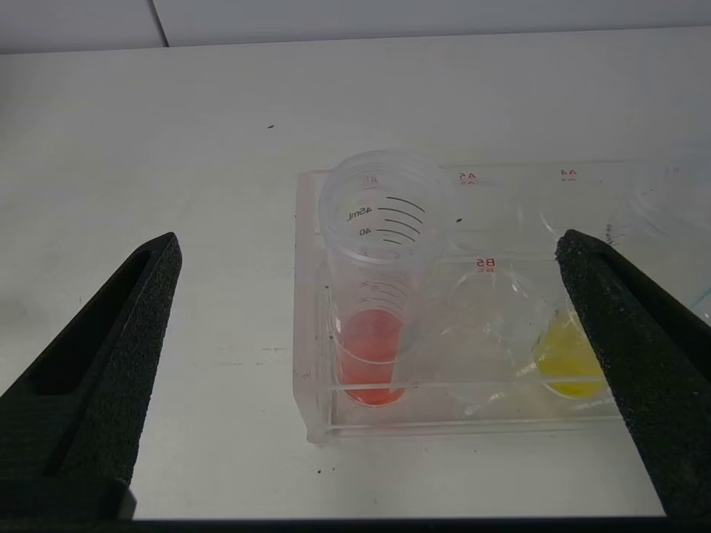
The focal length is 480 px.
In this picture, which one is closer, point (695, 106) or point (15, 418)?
point (15, 418)

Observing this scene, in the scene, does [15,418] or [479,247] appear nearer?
[15,418]

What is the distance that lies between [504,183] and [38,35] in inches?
12.64

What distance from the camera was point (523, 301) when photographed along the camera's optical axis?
0.235m

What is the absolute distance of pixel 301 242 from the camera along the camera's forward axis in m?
0.251

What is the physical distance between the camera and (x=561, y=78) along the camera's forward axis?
0.315m

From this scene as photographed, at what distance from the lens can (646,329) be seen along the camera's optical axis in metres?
0.088

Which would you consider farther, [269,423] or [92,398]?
[269,423]

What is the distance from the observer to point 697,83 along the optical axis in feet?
1.026

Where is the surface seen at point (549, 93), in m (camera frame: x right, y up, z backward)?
(0.123, 0.110, -0.307)

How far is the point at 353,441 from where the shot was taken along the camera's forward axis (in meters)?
0.204

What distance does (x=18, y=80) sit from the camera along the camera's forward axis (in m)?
0.309

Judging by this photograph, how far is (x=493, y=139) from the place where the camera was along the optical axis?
288 mm

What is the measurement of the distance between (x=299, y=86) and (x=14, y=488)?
0.291 meters

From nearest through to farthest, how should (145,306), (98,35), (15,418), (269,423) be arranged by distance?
(15,418) < (145,306) < (269,423) < (98,35)

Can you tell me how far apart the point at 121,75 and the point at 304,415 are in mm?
258

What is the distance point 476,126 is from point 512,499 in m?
0.205

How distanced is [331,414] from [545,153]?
7.61 inches

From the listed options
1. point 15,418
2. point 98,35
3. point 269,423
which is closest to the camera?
point 15,418

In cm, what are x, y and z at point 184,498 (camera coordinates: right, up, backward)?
(-7.0, -9.5, -19.1)

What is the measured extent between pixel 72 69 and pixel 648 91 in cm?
38.1

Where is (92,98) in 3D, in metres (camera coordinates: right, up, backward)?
(-0.172, 0.110, -0.302)

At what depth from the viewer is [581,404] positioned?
0.211 meters
